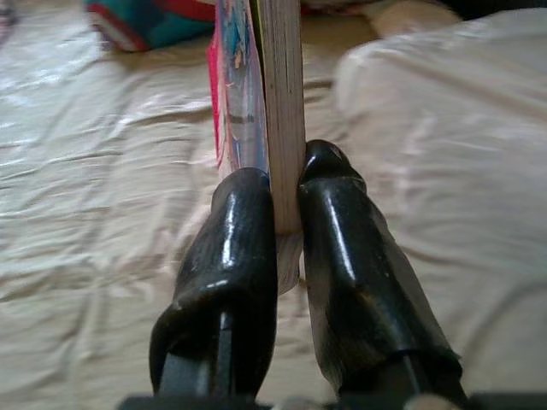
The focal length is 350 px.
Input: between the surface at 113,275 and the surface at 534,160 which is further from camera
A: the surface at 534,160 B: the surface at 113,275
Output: B
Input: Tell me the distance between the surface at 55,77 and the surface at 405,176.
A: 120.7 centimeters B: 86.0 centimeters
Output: B
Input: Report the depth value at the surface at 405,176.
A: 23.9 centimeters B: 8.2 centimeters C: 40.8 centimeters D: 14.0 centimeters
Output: C
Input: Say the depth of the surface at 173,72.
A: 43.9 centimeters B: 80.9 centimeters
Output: B
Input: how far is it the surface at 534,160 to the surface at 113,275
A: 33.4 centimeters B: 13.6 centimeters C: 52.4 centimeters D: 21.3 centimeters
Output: C
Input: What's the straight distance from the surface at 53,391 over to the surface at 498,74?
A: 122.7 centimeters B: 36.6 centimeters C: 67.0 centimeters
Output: C
